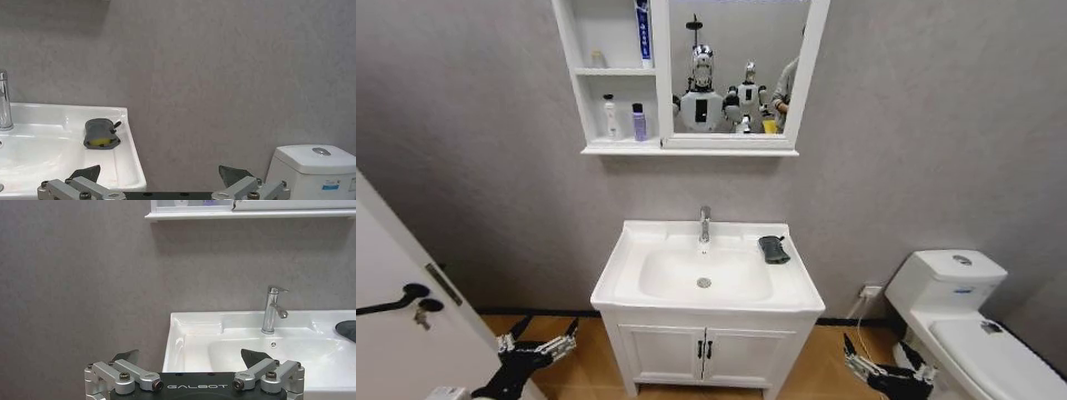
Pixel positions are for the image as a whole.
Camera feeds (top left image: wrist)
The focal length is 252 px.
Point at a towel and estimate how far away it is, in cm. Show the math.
Pixel: (101, 133)
Endpoints: (84, 133), (115, 134)
Size in the image = √((115 - 84)² + (134 - 133)²) = 31 px
Actual size ≈ 9.6 cm
Depth = focal length × actual size / size in the image = 252 × 9.6 / 31 = 78.0 cm
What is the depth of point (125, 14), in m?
0.847
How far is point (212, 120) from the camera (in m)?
1.037
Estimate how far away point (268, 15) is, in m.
0.938
